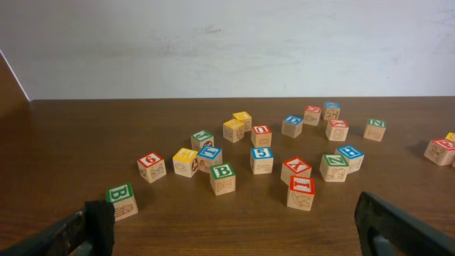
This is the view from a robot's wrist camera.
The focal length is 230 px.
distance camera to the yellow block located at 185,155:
14.1 inches
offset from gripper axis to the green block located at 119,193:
5.4 inches left / 5.1 inches down
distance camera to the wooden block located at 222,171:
12.9 inches
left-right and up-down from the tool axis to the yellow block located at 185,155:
2.5 inches left / 4.8 inches down
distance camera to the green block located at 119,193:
11.5 inches
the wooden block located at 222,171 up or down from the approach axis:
down
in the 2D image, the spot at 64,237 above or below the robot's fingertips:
below
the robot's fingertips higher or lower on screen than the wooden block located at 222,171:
lower
